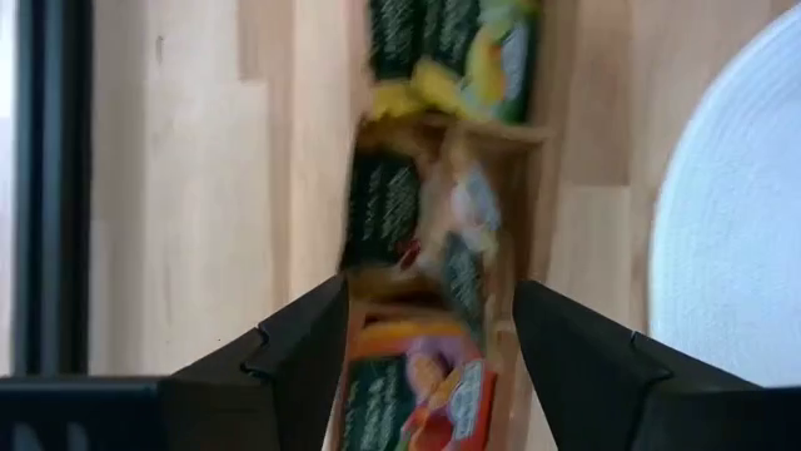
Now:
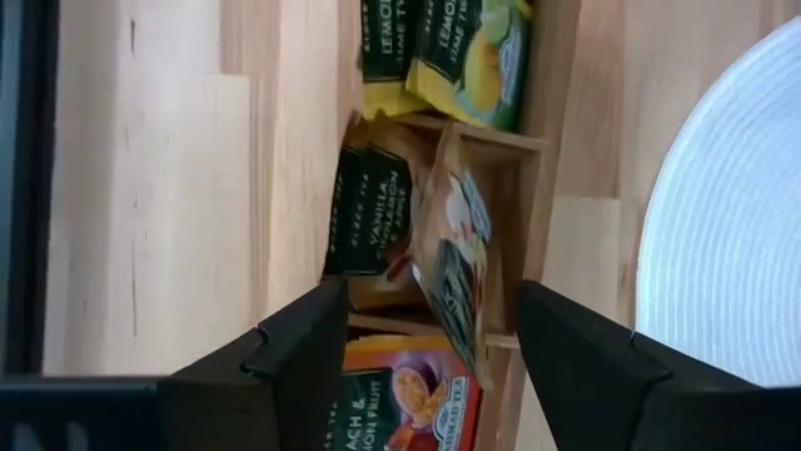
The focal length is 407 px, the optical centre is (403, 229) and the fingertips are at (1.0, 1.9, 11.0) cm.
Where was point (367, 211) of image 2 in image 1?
[379, 205]
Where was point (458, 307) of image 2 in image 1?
[465, 296]
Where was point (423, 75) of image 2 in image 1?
[428, 76]
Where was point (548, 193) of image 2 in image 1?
[555, 182]
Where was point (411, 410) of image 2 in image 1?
[425, 394]
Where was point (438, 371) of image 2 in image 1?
[452, 356]
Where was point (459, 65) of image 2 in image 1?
[463, 64]
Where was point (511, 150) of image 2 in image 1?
[516, 143]
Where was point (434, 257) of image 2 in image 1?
[442, 248]
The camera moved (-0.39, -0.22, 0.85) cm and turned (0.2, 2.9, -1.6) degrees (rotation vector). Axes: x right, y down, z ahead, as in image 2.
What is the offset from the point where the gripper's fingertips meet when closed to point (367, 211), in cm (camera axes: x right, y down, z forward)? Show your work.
Same point in image 1: (379, 205)
Lens distortion: small
Corrected for the turn = (379, 205) rotated by (-0.2, -2.9, 1.6) degrees = (359, 205)
Parallax in x = 359 - 367 = -8 px, too small to triangulate
Depth by eye ~ 13.6 cm
Right of the camera = (x - centre x) * depth / focal length = (367 - 403) * 13.6 / 407 = -1.2 cm
Down from the camera = (y - centre y) * depth / focal length = (211 - 229) * 13.6 / 407 = -0.6 cm
Offset = (right, down, depth) - fingertips = (-1.2, -0.6, 13.6) - (1.0, 1.9, 11.0) = (-2.2, -2.5, 2.6) cm
Between the fingers? no
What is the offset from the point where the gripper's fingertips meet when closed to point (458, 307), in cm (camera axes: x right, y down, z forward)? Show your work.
Same point in image 1: (465, 296)
Lens distortion: small
Corrected for the turn = (465, 296) rotated by (-0.2, -2.9, 1.6) degrees = (442, 298)
Parallax in x = 442 - 458 = -16 px
Pixels from centre = 442 - 403 = 39 px
Depth = (focal length * move right - pixels from centre * move ahead) / parallax = (407 * (-0.39) - 39 * 0.85) / (-16) = (-158.73 - 33.15) / (-16) = -191.88 / (-16) = 12.0 cm
Right of the camera = (x - centre x) * depth / focal length = (458 - 403) * 12.0 / 407 = 1.6 cm
Down from the camera = (y - centre y) * depth / focal length = (307 - 229) * 12.0 / 407 = 2.3 cm
Offset = (right, down, depth) - fingertips = (1.6, 2.3, 12.0) - (1.0, 1.9, 11.0) = (0.6, 0.4, 1.0) cm
Between the fingers? maybe
